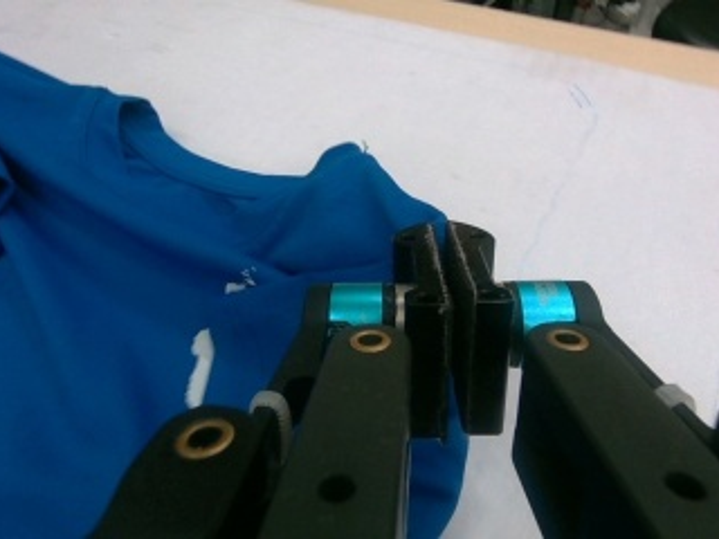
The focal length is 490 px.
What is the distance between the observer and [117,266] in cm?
19.5

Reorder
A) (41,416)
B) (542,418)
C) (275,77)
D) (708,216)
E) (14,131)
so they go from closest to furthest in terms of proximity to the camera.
(542,418) < (41,416) < (708,216) < (14,131) < (275,77)

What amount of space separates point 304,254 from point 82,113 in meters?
0.14

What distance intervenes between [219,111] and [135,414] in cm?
17.9

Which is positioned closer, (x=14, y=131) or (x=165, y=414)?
(x=165, y=414)

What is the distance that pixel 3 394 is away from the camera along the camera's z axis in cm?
16.7

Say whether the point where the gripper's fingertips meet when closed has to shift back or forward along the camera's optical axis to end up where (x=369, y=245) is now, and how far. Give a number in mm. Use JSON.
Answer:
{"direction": "forward", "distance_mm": 64}

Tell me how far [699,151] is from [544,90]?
8.2 cm

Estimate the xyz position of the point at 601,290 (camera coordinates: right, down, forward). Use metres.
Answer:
(0.089, 0.008, 0.174)

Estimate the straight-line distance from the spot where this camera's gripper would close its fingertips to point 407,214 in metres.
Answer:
0.07

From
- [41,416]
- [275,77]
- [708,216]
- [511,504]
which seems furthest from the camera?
[275,77]

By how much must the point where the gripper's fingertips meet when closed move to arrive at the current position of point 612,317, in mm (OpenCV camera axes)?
(73, 11, 55)

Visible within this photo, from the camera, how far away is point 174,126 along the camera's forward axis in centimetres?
27.0

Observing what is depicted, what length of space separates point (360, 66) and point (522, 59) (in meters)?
0.09

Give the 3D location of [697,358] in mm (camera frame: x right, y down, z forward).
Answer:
(112, 29, 153)

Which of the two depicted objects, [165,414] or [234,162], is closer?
[165,414]

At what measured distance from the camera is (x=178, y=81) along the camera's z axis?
301 millimetres

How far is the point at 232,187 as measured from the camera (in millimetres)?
215

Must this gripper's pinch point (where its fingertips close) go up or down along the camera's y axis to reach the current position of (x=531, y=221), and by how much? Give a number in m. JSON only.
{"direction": "up", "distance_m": 0.026}

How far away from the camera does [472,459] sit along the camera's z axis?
0.470 ft

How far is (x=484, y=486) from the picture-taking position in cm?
13.8

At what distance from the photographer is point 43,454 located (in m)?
0.14

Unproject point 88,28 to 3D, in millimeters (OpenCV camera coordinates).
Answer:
(-196, -176, 365)

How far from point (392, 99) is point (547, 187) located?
10.1cm

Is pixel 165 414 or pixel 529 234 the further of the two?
pixel 529 234

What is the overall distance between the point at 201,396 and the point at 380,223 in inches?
3.30

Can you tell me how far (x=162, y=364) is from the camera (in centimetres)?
17.1
